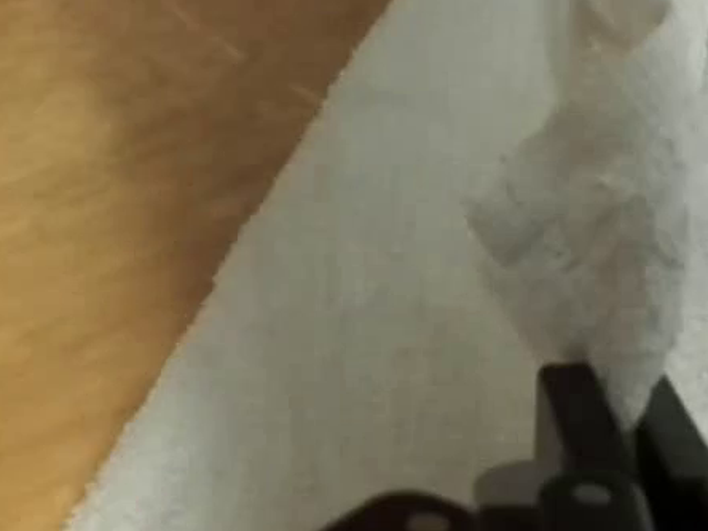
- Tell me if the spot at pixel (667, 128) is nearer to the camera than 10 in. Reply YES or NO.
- YES
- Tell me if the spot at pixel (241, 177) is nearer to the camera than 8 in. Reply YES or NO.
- NO
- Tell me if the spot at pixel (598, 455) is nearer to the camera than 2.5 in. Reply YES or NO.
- NO
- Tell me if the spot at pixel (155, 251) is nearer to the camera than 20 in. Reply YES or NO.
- YES
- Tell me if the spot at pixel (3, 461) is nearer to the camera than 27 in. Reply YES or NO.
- YES
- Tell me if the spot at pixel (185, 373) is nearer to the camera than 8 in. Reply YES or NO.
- NO
